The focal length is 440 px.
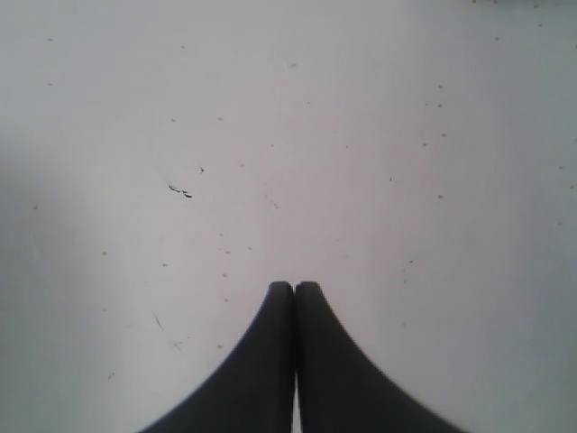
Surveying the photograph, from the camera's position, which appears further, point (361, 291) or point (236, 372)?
point (361, 291)

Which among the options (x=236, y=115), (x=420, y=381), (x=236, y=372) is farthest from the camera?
(x=236, y=115)

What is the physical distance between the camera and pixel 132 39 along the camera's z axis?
25.8cm

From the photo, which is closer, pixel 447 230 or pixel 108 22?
pixel 447 230

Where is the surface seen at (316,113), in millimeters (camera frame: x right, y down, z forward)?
(17, -47, 248)

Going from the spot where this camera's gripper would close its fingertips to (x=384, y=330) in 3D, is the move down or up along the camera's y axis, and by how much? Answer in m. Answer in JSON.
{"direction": "down", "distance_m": 0.037}

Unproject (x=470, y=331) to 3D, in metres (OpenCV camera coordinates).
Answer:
(0.094, 0.069, 0.229)

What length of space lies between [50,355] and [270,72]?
192mm

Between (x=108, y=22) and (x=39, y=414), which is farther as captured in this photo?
(x=108, y=22)

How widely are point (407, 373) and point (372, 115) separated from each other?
0.136 meters

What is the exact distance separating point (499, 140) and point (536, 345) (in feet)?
0.353

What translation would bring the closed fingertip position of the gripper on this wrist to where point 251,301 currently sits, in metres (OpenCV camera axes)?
(-0.021, 0.024, 0.115)

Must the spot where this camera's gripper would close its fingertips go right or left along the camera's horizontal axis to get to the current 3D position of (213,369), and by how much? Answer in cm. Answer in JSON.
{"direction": "left", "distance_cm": 4.0}

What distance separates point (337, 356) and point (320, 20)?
0.718ft

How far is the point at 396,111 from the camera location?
0.811ft

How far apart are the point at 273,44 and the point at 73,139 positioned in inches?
4.90

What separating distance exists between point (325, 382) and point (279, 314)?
0.085 feet

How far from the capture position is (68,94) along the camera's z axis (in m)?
0.254

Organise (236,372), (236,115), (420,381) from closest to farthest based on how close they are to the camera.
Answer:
(236,372) → (420,381) → (236,115)

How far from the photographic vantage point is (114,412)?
0.228 m

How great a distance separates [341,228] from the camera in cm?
23.9

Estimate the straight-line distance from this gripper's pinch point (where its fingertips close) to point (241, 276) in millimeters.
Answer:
120

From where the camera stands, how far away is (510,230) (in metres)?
0.236

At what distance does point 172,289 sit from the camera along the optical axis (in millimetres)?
236

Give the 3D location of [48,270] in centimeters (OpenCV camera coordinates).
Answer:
(-12.7, 3.9, 23.9)

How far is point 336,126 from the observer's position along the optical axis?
9.72 inches

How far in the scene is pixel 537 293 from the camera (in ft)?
0.758
